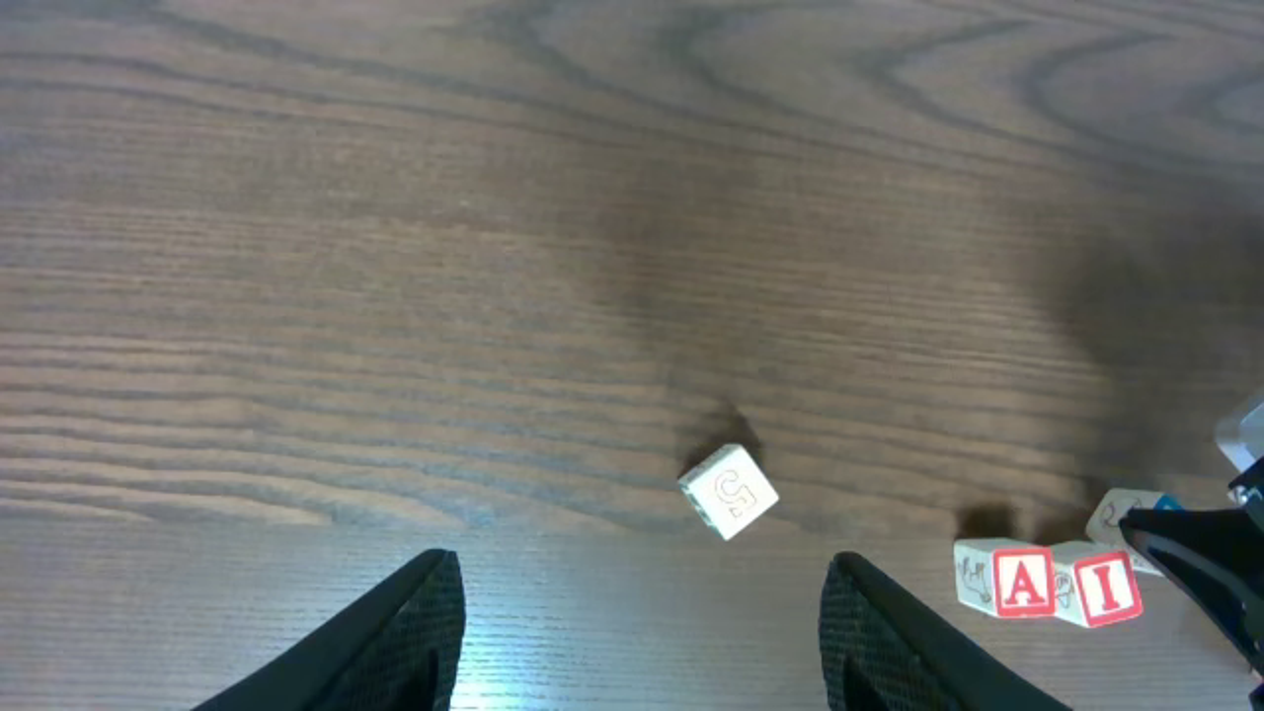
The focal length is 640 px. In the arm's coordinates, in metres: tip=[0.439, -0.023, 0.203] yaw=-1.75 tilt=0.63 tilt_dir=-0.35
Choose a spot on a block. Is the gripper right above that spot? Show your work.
Block: pixel (725, 486)
Spot straight below the gripper: (577, 499)
Error right in the image ≈ 0.064 m
Error up in the image ≈ 0.007 m
Image right, in the arm's axes = (cos(yaw), sin(yaw)) = (cos(-1.75), sin(-1.75)) = (-0.178, -0.984)
Image up, in the arm's axes = (-sin(yaw), cos(yaw)) = (0.984, -0.178)
Move = error right × image right + error up × image up = 0.064 × (-0.178, -0.984) + 0.007 × (0.984, -0.178) = (-0.005, -0.064) m
Goal = tip + move = (0.439, -0.023) + (-0.005, -0.064) = (0.434, -0.087) m
Distance to move = √((-0.005)² + (-0.064)²) = 0.064 m
Lined up (within 0.02 m)? 0.064 ≥ 0.02, so no
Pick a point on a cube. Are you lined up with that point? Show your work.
Cube: pixel (1095, 581)
Spot straight below the gripper: (577, 499)
Error right in the image ≈ 0.238 m
Error up in the image ≈ -0.035 m
Image right, in the arm's axes = (cos(yaw), sin(yaw)) = (cos(-1.75), sin(-1.75)) = (-0.178, -0.984)
Image up, in the arm's axes = (-sin(yaw), cos(yaw)) = (0.984, -0.178)
Move = error right × image right + error up × image up = 0.238 × (-0.178, -0.984) + (-0.035) × (0.984, -0.178) = (-0.077, -0.228) m
Goal = tip + move = (0.439, -0.023) + (-0.077, -0.228) = (0.362, -0.251) m
Distance to move = √((-0.077)² + (-0.228)²) = 0.241 m
Lined up (within 0.02 m)? 0.241 ≥ 0.02, so no
